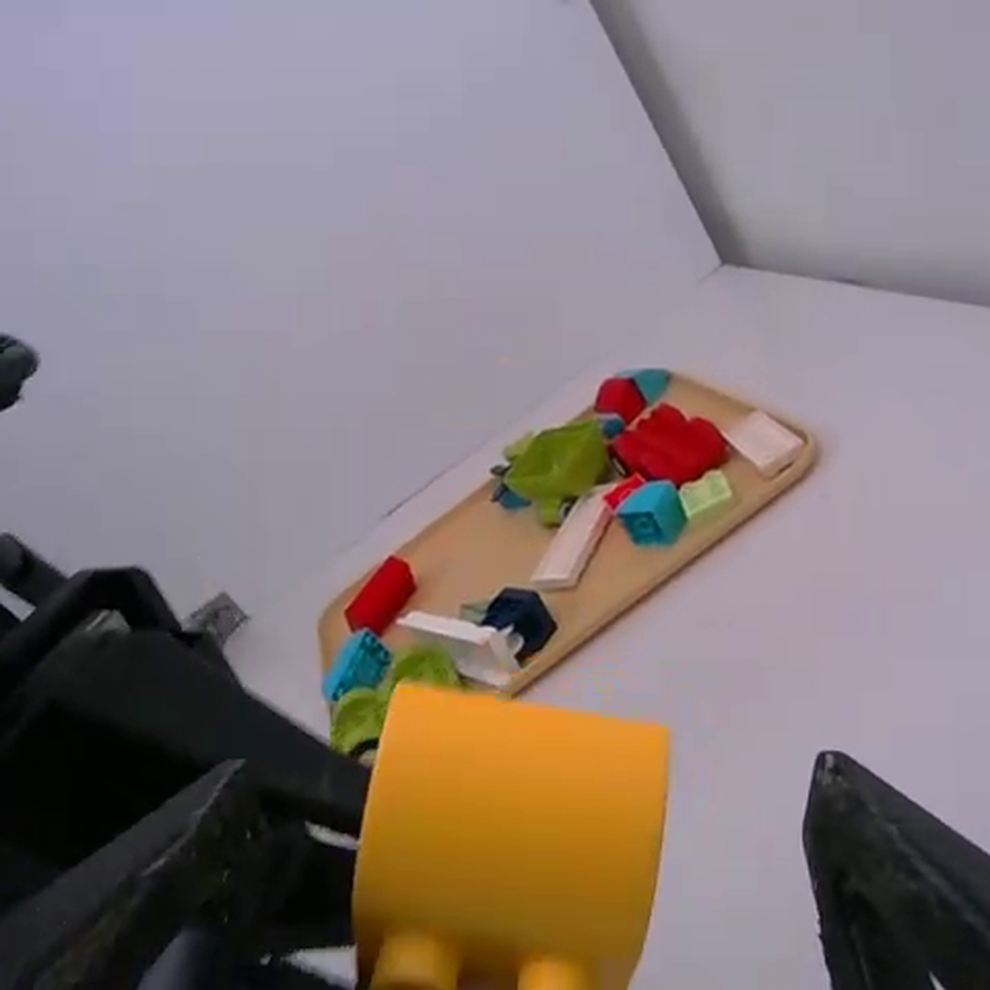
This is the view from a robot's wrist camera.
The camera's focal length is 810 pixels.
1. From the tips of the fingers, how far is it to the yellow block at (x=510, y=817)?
The fingertips are 1.1 cm from the yellow block at (x=510, y=817).
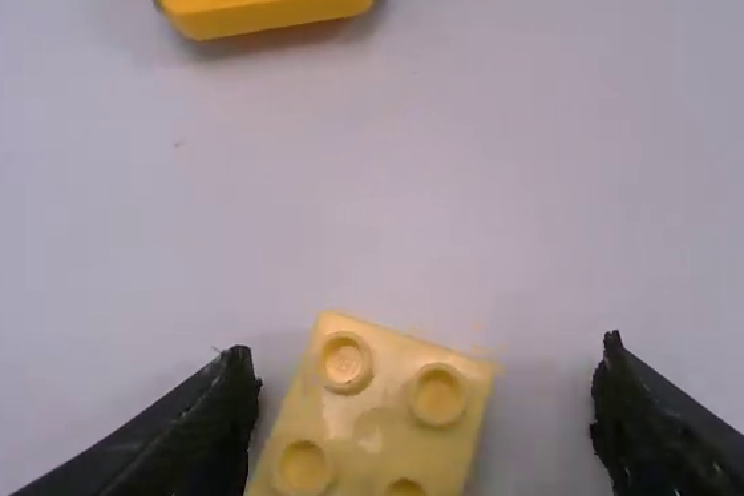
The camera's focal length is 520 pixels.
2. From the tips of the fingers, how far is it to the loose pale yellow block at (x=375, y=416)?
The fingertips are 1.4 cm from the loose pale yellow block at (x=375, y=416).
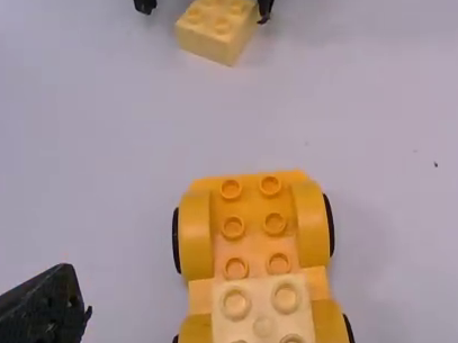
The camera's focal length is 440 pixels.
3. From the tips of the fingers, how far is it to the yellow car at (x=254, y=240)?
The fingertips are 7.5 cm from the yellow car at (x=254, y=240).
